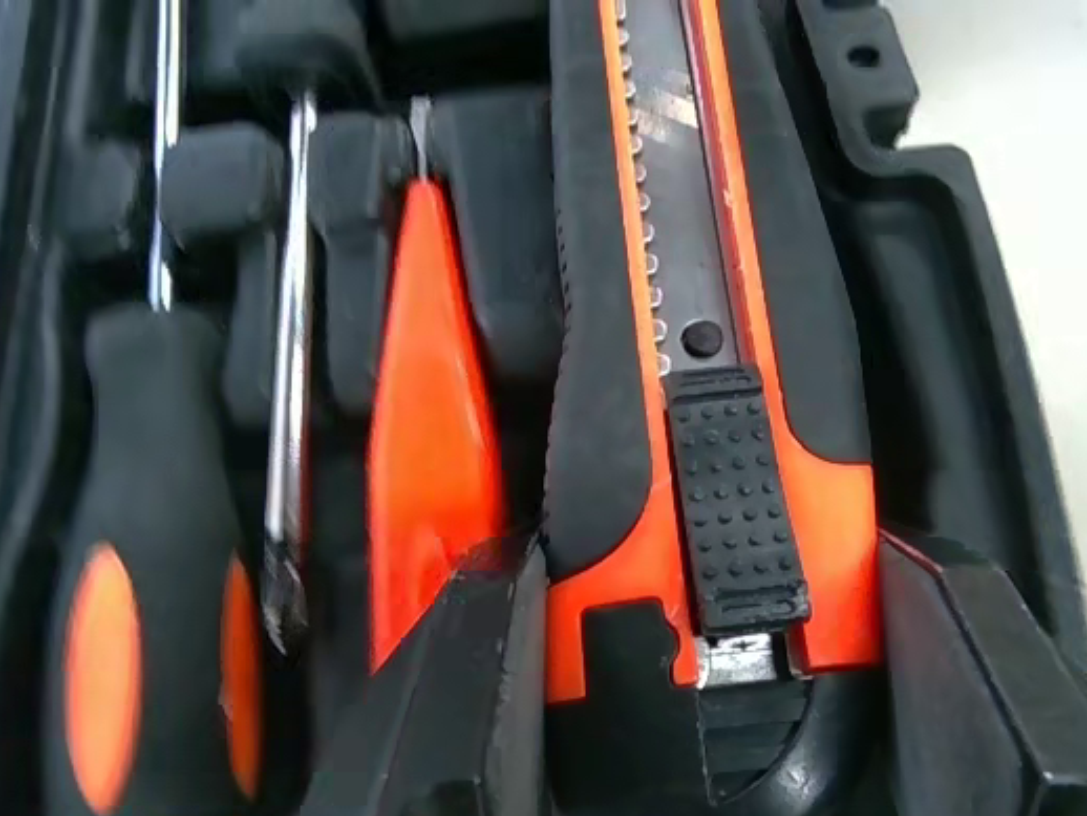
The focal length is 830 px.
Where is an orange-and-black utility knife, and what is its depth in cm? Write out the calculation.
Position in the image: (687, 422)
Edge pixels: (551, 449), (868, 445)
Size in the image = √((868 − 551)² + (449 − 445)²) = 317 px
Physical size ≈ 3.4 cm
Depth = focal length × physical size ÷ size in the image = 830 × 3.4 ÷ 317 = 8.9 cm
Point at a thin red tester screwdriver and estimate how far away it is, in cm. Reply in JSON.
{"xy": [429, 443], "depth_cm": 10.3}
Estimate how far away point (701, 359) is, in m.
0.09
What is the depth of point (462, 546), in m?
0.10
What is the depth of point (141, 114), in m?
0.13
